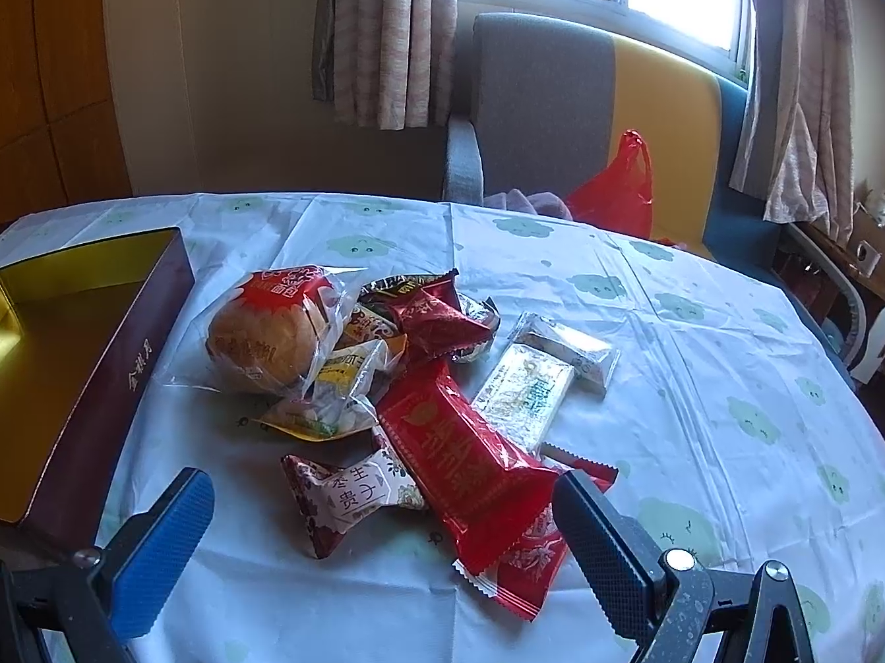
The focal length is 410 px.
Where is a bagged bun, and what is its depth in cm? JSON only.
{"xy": [266, 341], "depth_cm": 20.9}
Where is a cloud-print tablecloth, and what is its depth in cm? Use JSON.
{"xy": [319, 650], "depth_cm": 14.0}
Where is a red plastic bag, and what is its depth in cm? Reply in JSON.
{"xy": [616, 189], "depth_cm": 60.8}
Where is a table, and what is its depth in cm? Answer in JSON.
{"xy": [682, 354], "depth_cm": 29.0}
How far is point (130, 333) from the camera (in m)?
0.223
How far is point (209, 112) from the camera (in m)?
1.262
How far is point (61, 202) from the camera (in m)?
1.136
